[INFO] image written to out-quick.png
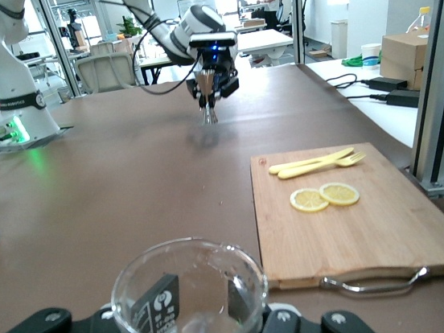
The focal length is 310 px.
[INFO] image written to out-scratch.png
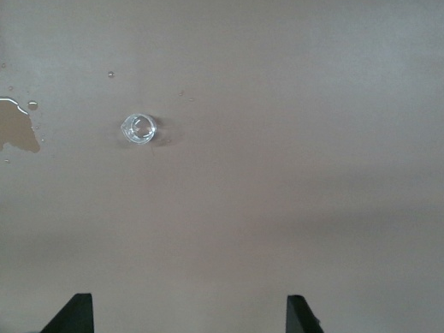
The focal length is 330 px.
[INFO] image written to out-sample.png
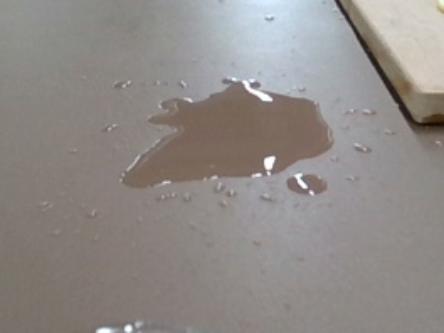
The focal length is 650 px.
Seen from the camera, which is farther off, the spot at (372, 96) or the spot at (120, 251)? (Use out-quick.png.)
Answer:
spot at (372, 96)
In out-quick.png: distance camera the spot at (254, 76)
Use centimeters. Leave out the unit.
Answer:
146.8
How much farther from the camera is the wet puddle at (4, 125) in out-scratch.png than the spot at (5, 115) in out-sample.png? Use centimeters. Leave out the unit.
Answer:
21.6
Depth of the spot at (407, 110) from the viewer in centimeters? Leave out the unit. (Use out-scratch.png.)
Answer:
59.4
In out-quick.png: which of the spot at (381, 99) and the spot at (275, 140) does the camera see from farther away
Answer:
spot at (381, 99)
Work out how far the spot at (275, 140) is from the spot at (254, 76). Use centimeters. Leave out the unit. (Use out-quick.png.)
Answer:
82.0
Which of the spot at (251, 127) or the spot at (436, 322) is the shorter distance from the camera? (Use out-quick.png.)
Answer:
spot at (436, 322)
